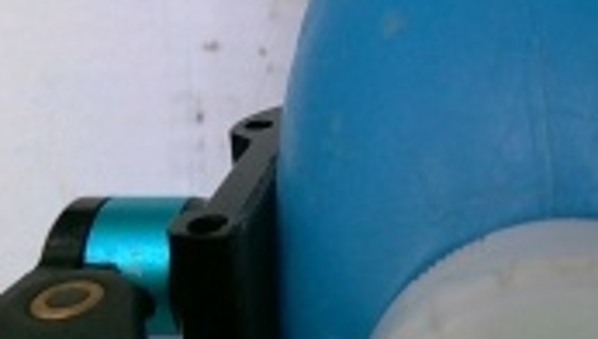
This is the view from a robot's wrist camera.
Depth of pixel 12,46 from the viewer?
37.2 centimeters.

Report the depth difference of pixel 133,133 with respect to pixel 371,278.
28.0 centimeters.

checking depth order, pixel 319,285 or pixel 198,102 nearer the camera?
Pixel 319,285.

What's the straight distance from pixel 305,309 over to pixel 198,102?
26.8 centimeters.

